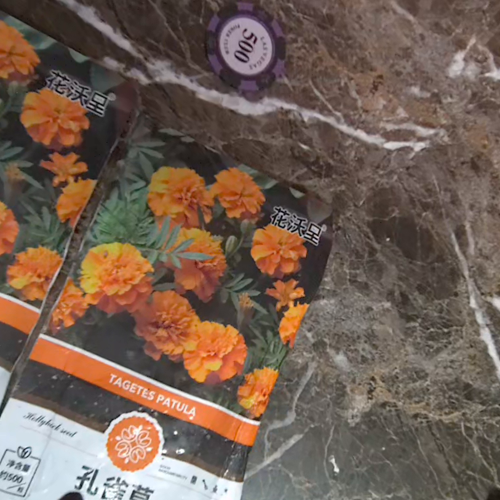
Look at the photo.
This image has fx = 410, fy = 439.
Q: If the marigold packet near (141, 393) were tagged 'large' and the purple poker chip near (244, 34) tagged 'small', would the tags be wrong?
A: no
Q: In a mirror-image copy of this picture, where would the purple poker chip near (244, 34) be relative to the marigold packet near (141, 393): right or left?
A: left
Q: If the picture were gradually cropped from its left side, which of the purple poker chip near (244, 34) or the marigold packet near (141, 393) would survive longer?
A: the purple poker chip
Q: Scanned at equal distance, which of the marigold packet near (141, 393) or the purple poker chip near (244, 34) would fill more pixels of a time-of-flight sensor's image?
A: the marigold packet
